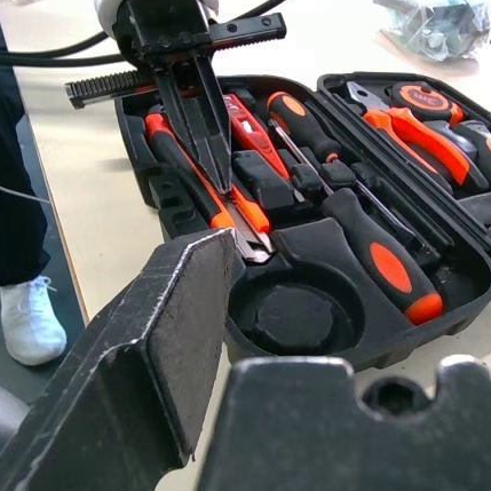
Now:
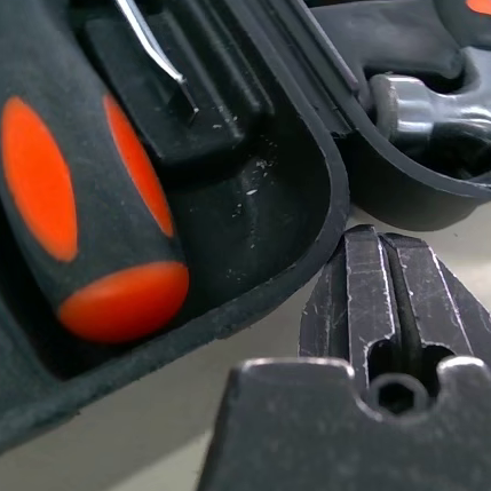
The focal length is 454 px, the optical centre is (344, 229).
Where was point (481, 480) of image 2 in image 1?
on the gripper
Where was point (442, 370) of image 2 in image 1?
on the gripper
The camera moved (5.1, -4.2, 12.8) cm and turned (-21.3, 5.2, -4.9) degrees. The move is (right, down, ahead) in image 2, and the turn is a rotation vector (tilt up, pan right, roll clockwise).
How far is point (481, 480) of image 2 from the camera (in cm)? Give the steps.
In image 1: it moves with the camera, so can't triangulate
Depth by eye ~ 4.3 cm
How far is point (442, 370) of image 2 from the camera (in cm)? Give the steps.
In image 1: it moves with the camera, so can't triangulate
Depth by eye ~ 5.4 cm
